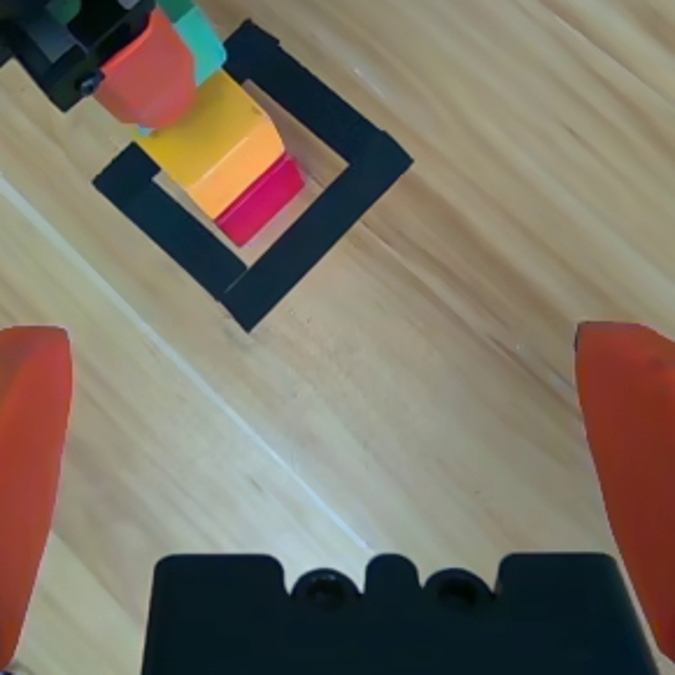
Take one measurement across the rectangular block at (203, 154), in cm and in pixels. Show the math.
Physical span ≈ 3.8 cm
Opposite edges: (175, 180), (256, 107)
Span in the image = √((256 - 175)² + (180 - 107)²) = 109 px
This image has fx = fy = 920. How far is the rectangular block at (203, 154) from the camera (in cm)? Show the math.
Distance = focal length × physical span / span in the image = 920 × 3.8 / 109 = 32.1 cm
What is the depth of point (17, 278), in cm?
41.2
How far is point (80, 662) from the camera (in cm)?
37.9
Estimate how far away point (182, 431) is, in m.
0.39
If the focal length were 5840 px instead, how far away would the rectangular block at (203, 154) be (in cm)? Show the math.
Distance = focal length × physical span / span in the image = 5840 × 3.8 / 109 = 203.6 cm
